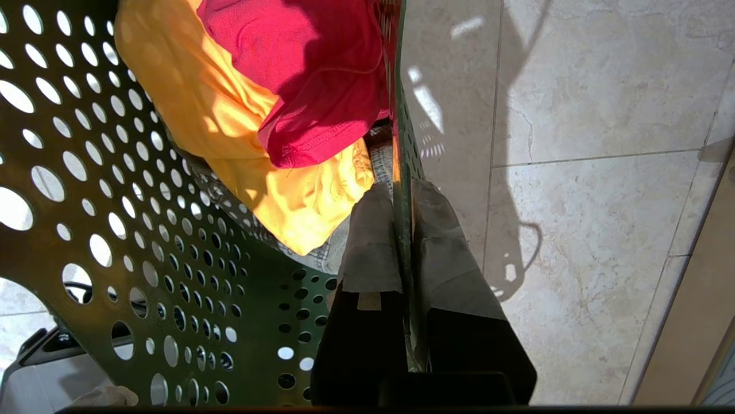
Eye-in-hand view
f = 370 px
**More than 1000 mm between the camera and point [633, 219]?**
nope

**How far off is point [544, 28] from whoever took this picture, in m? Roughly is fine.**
0.50 m

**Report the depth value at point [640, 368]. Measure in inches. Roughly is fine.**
31 in

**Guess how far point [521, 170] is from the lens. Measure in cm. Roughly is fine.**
59 cm

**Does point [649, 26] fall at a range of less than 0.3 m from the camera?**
nope

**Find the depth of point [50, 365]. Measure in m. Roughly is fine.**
0.38 m

